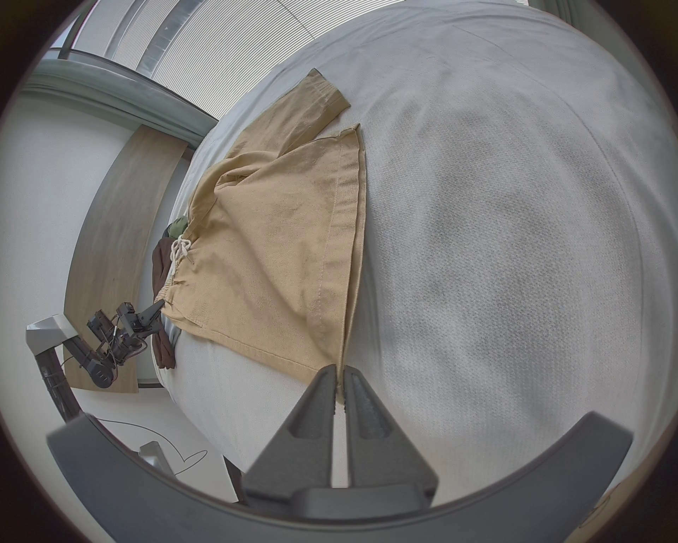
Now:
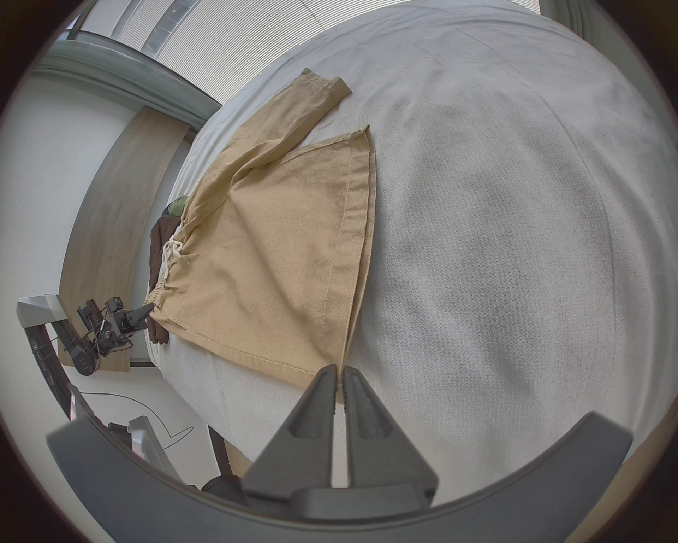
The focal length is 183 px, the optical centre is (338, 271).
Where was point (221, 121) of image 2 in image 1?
[220, 135]
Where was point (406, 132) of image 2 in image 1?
[421, 142]
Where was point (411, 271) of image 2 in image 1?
[437, 314]
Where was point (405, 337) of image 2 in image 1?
[430, 386]
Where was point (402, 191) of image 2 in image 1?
[423, 216]
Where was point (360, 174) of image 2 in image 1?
moved
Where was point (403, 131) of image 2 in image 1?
[417, 141]
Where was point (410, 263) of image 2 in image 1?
[435, 305]
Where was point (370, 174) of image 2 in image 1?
moved
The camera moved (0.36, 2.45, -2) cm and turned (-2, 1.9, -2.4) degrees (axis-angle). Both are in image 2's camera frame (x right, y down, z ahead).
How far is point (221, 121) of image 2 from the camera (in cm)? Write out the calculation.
Match in image 1: (220, 135)
Lens distortion: too large to triangulate
Depth ≈ 55.3 cm
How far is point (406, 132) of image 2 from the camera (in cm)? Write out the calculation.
Match in image 1: (421, 142)
Lens distortion: too large to triangulate
Depth ≈ 13.9 cm
